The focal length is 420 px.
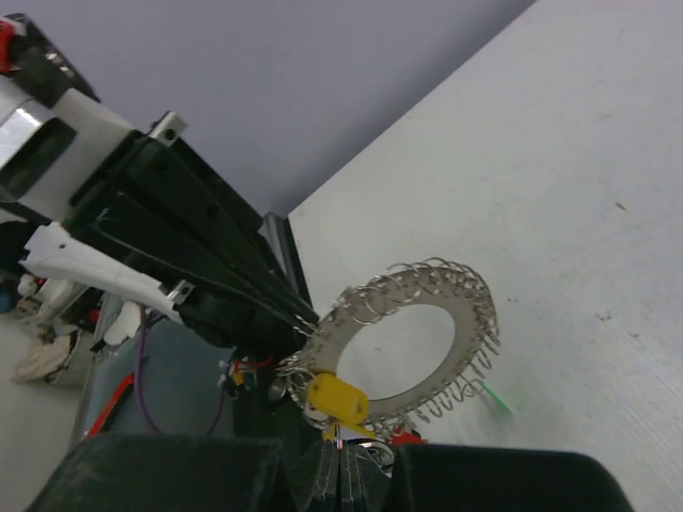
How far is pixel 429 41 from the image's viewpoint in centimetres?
68.7

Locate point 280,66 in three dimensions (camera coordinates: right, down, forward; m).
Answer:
(-0.093, -0.295, 0.657)

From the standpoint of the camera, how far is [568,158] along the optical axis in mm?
426

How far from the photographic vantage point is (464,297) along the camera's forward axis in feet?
0.842

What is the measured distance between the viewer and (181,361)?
27.43 inches

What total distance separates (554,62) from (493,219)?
8.98 inches

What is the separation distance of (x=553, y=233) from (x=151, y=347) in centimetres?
71.6

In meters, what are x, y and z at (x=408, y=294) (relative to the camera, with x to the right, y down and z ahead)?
(0.039, 0.023, 0.242)

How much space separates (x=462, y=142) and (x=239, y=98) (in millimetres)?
362

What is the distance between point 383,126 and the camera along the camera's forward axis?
0.766 m

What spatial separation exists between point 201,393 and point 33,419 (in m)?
2.070

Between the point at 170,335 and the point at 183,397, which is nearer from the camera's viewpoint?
the point at 183,397

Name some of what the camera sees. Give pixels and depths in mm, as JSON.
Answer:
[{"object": "green key", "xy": [494, 399], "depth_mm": 353}, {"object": "yellow key", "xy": [336, 398], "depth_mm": 263}]

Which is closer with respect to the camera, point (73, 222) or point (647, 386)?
point (73, 222)

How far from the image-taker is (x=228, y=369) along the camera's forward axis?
0.597 metres

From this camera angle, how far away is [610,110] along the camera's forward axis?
1.386ft

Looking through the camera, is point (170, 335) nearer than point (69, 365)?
Yes

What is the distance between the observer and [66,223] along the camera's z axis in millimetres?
188
